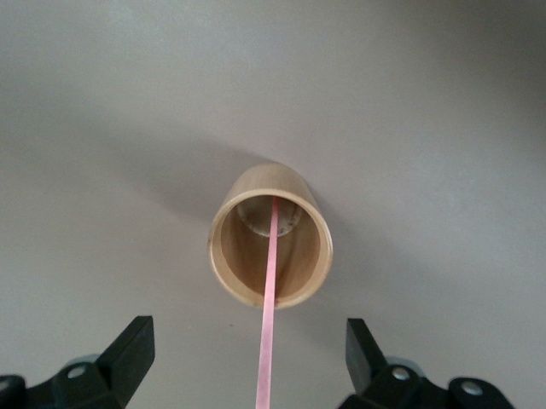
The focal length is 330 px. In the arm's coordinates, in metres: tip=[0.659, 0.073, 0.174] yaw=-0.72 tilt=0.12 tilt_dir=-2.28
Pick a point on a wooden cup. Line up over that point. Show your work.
Wooden cup: pixel (240, 230)
Spot straight below the gripper: (261, 228)
Gap right in the picture ≈ -0.019 m
Gap up in the picture ≈ 0.006 m
Picture right, in the arm's axes = (cos(yaw), sin(yaw)) = (cos(-0.72), sin(-0.72)) = (0.752, -0.659)
Picture up, in the arm's axes = (-sin(yaw), cos(yaw)) = (0.659, 0.752)
Move = gap right × picture right + gap up × picture up = -0.019 × (0.752, -0.659) + 0.006 × (0.659, 0.752) = (-0.010, 0.017) m
Goal = tip + move = (0.659, 0.073) + (-0.010, 0.017) = (0.649, 0.090) m
Distance to move = √((-0.010)² + 0.017²) = 0.01972 m
Already lined up (within 0.02 m)? 0.01972 < 0.02, so yes
